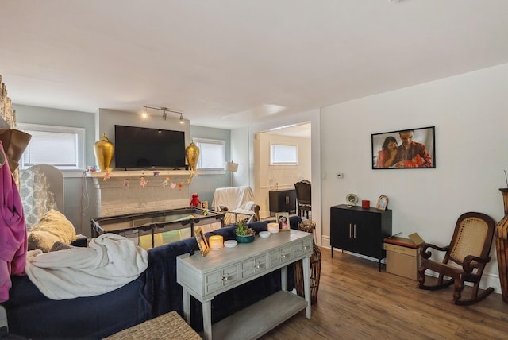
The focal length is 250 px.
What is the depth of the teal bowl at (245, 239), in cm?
195.7
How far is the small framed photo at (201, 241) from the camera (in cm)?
172.8
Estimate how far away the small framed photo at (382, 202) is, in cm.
336.1
